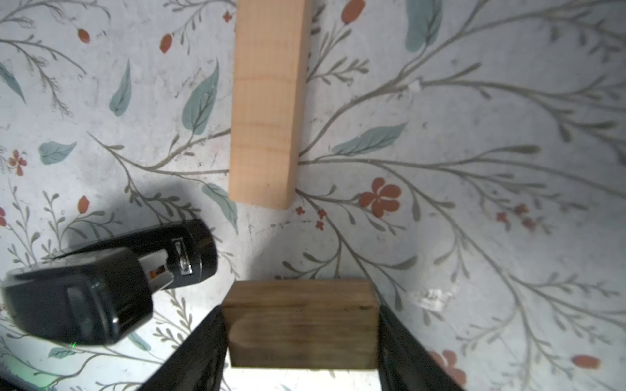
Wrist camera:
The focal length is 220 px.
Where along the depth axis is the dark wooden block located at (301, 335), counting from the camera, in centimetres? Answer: roughly 8.3 cm
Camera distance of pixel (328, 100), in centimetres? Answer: roughly 8.9 cm
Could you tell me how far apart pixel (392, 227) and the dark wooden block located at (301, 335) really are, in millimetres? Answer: roughly 53 mm
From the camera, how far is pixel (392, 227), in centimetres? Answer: roughly 9.1 cm
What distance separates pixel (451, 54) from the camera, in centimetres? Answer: roughly 7.8 cm
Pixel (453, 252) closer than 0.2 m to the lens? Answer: yep
